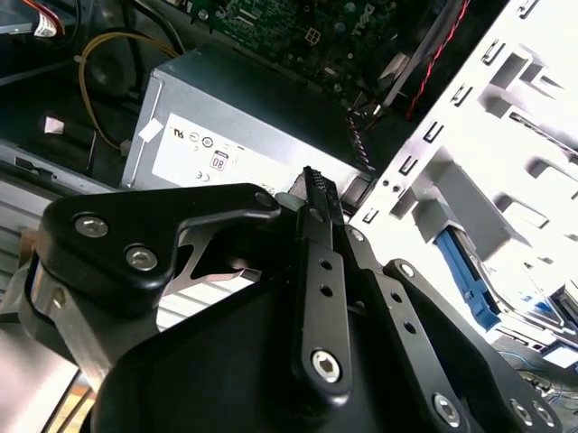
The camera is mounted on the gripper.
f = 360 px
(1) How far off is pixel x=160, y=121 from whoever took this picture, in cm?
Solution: 20.3 centimetres
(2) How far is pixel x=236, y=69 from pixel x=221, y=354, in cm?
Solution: 25.0 centimetres
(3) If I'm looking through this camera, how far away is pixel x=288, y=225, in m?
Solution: 0.117 metres
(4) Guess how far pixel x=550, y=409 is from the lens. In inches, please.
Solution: 3.1 inches
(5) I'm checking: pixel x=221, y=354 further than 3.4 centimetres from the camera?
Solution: Yep
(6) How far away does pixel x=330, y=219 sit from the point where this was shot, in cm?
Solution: 12.4 centimetres
